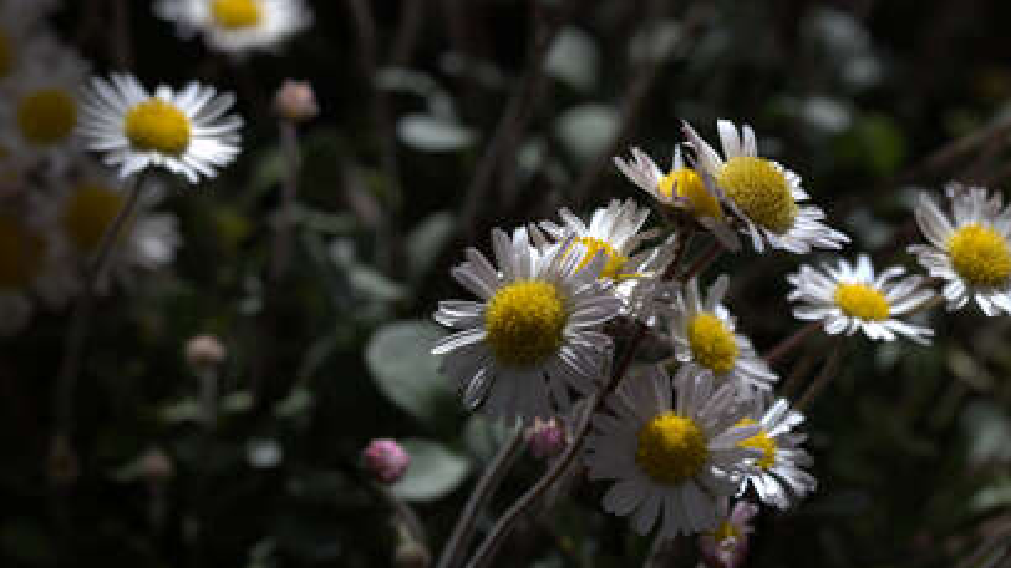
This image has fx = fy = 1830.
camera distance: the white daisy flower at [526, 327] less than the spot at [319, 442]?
yes
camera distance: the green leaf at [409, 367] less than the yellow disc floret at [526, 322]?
no
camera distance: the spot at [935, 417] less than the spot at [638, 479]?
no
